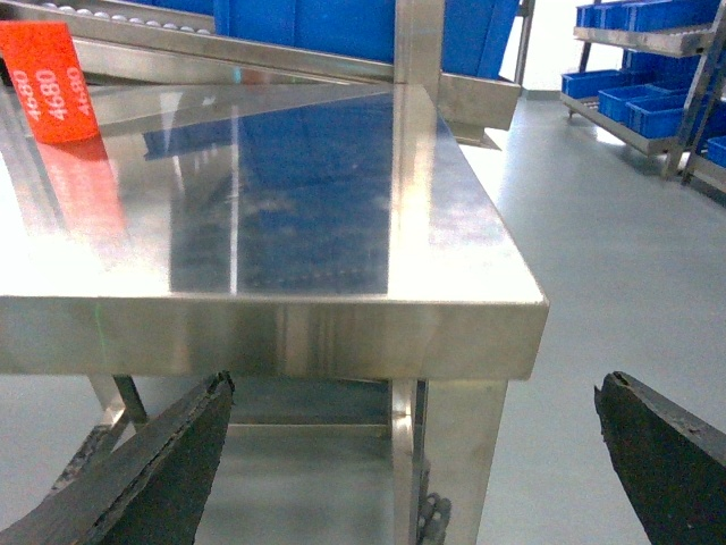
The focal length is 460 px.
> Checking: how far is the marker at <49, 81> from the point at <38, 521> in millimetres? Answer in JSON.
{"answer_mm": 391}
> Estimate depth: the point at <354, 241>. Use millimetres. Answer in JSON.
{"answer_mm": 226}
> Kindly provide the distance between the point at <354, 241> and the point at <464, 136>. Use millimetres. Answer in JSON.
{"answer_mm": 588}
> The point at <38, 521> or the marker at <49, 81>: which one is farther away from the camera? Answer in JSON.
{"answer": "marker at <49, 81>"}
> What's the camera depth reading for the point at <464, 136> in millimetres? Answer in JSON.
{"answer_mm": 746}
> Camera distance of the point at <75, 86> in millimetres? Answer in JSON.
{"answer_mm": 358}
